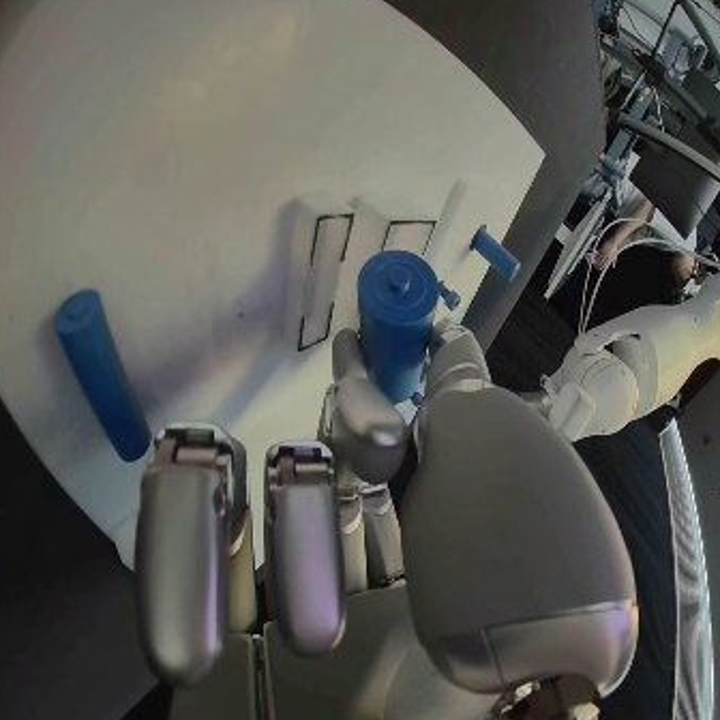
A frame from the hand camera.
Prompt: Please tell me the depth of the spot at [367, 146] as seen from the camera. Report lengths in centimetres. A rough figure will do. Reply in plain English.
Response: Its depth is about 11 cm.

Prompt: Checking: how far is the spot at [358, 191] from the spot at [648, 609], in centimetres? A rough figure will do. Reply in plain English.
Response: My estimate is 202 cm.

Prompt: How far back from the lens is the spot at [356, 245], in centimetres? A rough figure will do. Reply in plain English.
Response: That's 12 cm.

